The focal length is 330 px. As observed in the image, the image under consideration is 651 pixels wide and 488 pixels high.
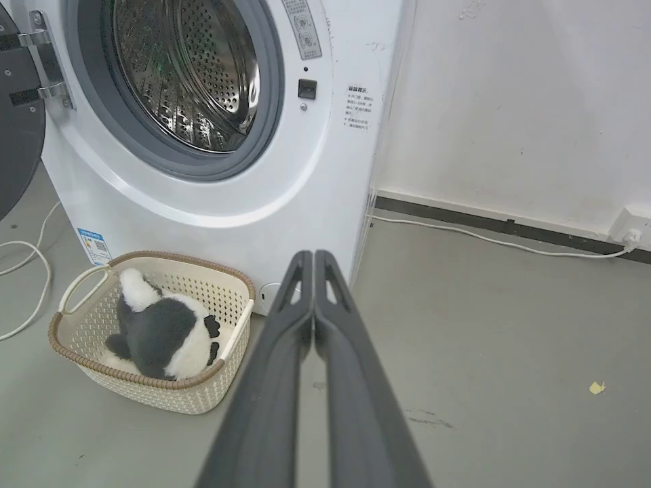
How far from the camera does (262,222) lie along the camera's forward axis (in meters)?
0.53

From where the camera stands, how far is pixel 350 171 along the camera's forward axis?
437 mm

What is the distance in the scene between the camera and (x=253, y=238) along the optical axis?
1.819 feet

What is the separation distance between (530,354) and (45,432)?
919 millimetres

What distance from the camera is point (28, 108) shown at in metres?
0.46

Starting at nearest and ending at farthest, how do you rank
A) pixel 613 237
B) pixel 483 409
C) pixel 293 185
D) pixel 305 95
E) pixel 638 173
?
pixel 305 95
pixel 293 185
pixel 483 409
pixel 638 173
pixel 613 237

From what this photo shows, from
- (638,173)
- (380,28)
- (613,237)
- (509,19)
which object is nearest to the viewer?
(380,28)

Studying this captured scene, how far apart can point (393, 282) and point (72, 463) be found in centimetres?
71.4

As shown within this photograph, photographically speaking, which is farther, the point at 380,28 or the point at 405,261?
the point at 405,261

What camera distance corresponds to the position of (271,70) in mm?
402

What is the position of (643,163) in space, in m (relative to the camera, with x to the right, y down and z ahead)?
(0.778, -0.197, 0.829)

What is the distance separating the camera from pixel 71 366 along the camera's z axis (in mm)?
594

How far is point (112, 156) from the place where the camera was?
1.817ft

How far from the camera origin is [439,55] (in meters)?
0.79

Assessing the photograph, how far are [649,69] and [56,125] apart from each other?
1.18m

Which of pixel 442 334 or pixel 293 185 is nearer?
pixel 293 185

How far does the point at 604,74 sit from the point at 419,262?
1.918 ft

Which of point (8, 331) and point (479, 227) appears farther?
point (479, 227)

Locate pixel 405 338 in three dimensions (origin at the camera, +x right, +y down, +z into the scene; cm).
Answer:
(16.8, 20.1, 72.2)

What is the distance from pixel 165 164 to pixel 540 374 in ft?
2.67

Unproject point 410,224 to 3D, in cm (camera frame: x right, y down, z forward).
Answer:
(26.0, -6.3, 104.5)

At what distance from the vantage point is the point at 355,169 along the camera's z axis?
433mm

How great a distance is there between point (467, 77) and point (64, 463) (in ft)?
3.61
